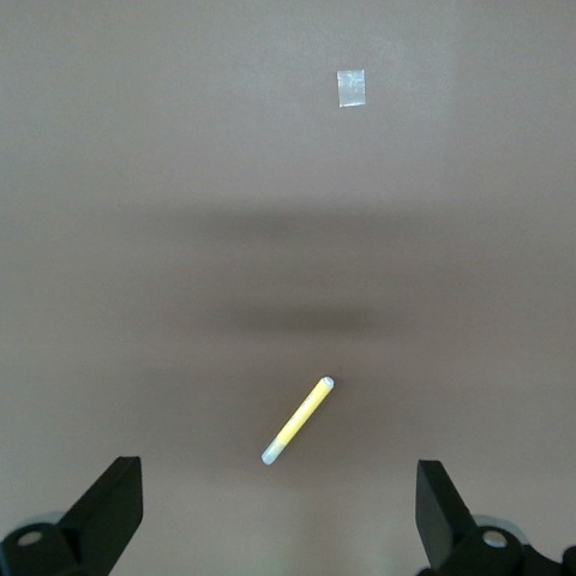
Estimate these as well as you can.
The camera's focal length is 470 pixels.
Estimate the distance between the fingertips and the yellow pen at pixel (297,420). (Unit: millimeters) -> I estimate 371 millimetres.
